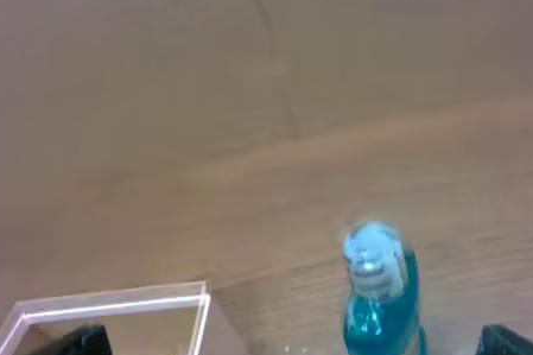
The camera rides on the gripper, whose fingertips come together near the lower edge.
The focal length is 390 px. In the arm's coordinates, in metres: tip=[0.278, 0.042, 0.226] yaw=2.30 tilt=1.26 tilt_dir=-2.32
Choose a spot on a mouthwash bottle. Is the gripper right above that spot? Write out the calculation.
Mouthwash bottle: pixel (384, 335)
Spot straight below the gripper: below the image
Offset right in the image ≈ 0.022 m
Offset up in the image ≈ 0.057 m
Image right, in the arm's axes = (cos(yaw), sin(yaw)) = (cos(2.30), sin(2.30)) = (-0.666, 0.746)
Image up, in the arm's axes = (-sin(yaw), cos(yaw)) = (-0.746, -0.666)
Move = offset right × image right + offset up × image up = 0.022 × (-0.666, 0.746) + 0.057 × (-0.746, -0.666) = (-0.057, -0.022) m
Goal = tip + move = (0.278, 0.042) + (-0.057, -0.022) = (0.221, 0.020) m
Length of the move = √((-0.057)² + (-0.022)²) = 0.061 m
Lined up (within 0.02 m)? 0.061 ≥ 0.02, so no
